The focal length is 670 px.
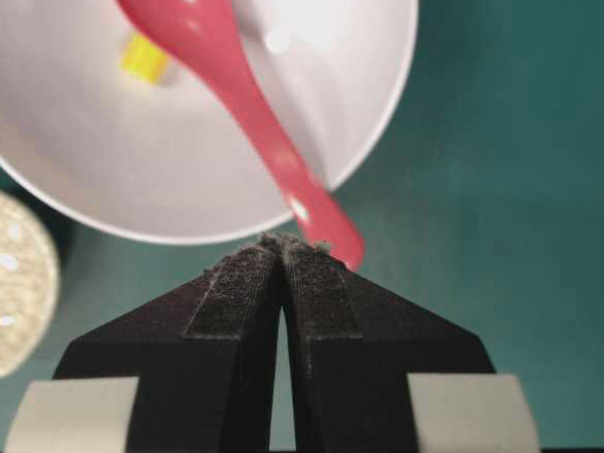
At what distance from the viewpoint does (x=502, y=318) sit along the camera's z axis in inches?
13.77

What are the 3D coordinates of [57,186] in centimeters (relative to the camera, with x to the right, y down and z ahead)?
(-8.4, -1.4, 22.8)

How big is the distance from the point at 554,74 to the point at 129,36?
0.19 m

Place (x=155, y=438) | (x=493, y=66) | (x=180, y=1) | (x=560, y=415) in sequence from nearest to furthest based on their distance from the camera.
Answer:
(x=155, y=438) → (x=180, y=1) → (x=493, y=66) → (x=560, y=415)

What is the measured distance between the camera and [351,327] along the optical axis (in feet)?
0.30

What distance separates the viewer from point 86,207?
23.0 cm

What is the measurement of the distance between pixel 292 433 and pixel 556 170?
19.1 centimetres

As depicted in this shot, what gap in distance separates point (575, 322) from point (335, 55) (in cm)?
20.7

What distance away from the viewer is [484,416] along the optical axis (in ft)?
0.24

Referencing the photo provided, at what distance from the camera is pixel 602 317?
35.9 centimetres

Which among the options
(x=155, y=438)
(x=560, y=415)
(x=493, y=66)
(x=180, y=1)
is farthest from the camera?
(x=560, y=415)

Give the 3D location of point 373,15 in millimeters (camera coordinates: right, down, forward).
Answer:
(25, -73, 231)

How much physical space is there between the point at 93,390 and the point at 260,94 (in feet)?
0.66

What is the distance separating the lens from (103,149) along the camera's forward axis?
24.9cm

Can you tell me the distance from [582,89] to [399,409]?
10.93 inches

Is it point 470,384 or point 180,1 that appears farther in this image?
point 180,1

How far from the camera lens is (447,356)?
84mm

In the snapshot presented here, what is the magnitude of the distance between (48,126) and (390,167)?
14.9cm

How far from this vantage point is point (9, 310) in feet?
0.96

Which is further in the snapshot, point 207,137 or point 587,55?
point 587,55

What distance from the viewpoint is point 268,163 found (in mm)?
251

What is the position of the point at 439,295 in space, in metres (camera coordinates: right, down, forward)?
(0.070, 0.035, 0.338)

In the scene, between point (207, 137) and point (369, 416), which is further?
point (207, 137)
